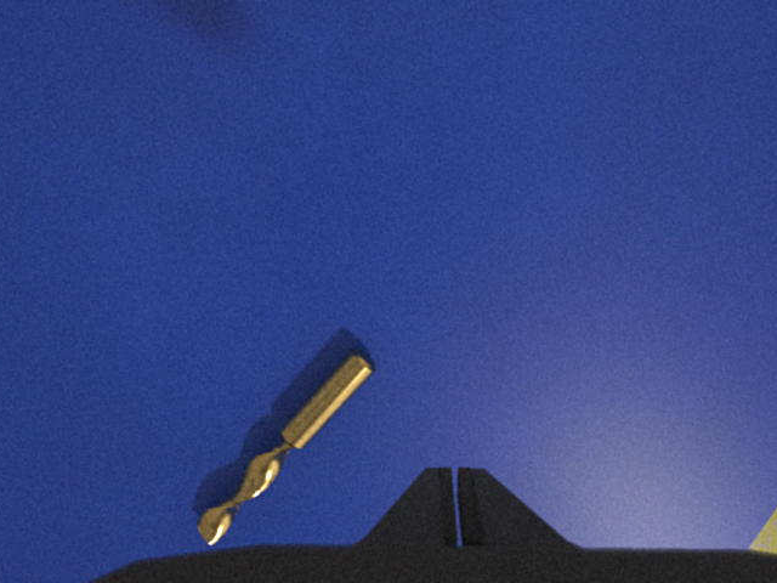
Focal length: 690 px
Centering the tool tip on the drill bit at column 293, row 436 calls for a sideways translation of 4 centimetres left.
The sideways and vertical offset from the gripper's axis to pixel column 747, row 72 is 8 centimetres right and 7 centimetres up.
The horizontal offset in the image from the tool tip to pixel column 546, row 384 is 3 centimetres right.
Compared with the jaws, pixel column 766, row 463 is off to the right.
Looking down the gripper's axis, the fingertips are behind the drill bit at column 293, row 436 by 8 centimetres.
